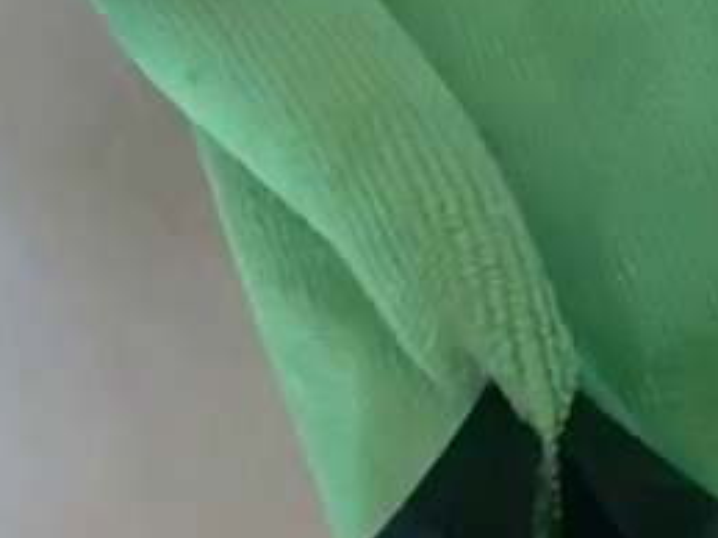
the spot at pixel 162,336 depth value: 18.4 cm
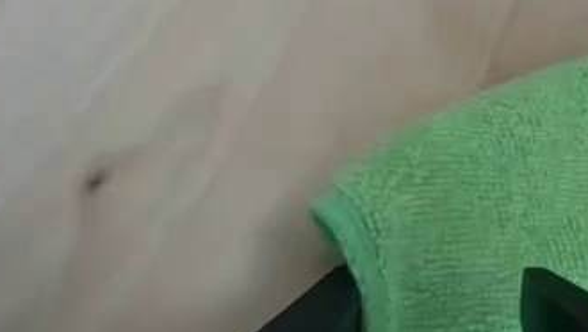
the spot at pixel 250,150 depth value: 12.0 cm
